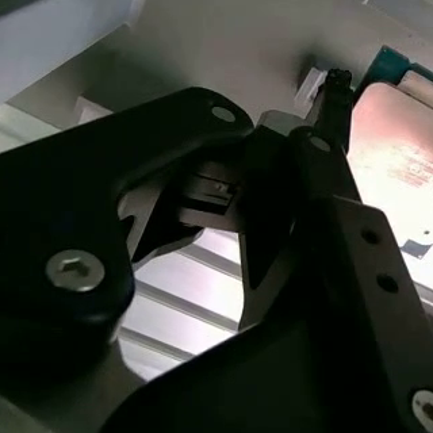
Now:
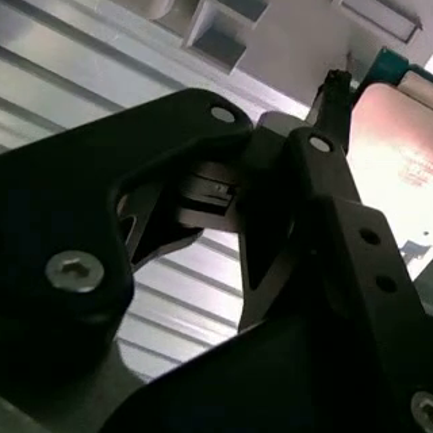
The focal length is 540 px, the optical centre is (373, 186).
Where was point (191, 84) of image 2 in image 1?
hidden
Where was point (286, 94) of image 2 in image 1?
hidden
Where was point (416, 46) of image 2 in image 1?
hidden
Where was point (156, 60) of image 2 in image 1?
hidden
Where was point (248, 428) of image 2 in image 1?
on the gripper
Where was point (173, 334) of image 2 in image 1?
out of view
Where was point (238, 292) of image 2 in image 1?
out of view
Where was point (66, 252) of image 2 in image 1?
on the gripper
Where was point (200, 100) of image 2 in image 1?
on the gripper
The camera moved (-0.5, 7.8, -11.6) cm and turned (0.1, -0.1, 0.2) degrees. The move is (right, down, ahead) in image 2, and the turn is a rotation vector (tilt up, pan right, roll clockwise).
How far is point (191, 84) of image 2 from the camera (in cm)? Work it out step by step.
In image 1: hidden, so can't triangulate
Depth by eye ≈ 38.0 cm
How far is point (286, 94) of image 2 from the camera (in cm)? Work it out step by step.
In image 1: hidden, so can't triangulate
Depth by eye ≈ 37.5 cm
